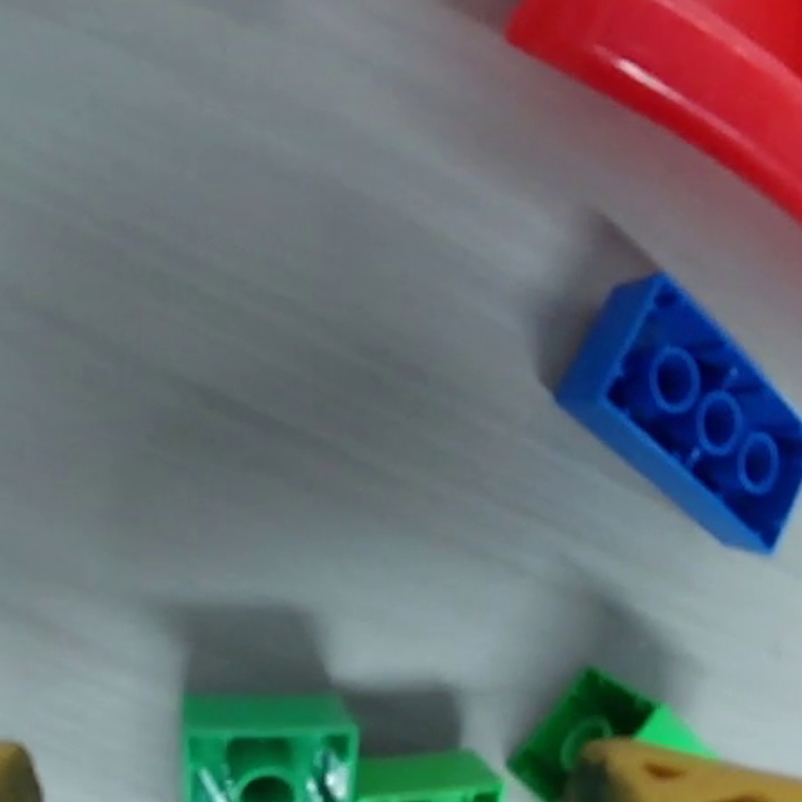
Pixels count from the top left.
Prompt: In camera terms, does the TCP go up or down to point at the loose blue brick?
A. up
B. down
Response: A

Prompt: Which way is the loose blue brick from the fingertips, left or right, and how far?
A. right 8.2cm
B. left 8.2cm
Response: A

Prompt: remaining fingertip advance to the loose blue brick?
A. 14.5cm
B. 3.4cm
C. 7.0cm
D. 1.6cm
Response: C

